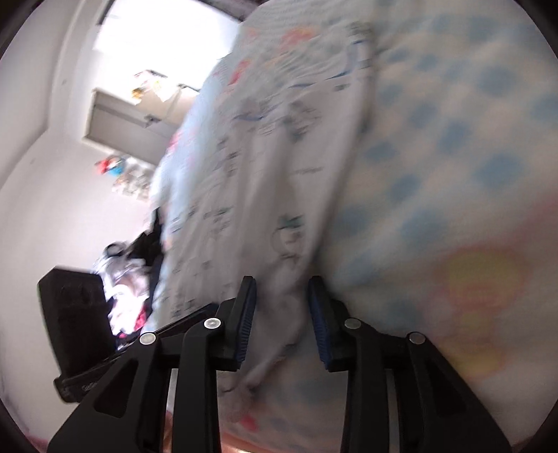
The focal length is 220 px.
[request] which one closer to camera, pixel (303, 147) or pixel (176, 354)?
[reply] pixel (176, 354)
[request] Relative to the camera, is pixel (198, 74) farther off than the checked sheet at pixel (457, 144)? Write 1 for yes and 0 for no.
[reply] 1
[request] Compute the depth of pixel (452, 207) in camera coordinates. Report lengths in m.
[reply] approximately 0.055m
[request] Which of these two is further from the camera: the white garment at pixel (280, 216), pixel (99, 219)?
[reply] pixel (99, 219)
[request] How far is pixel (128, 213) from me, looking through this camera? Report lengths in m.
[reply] approximately 2.329m
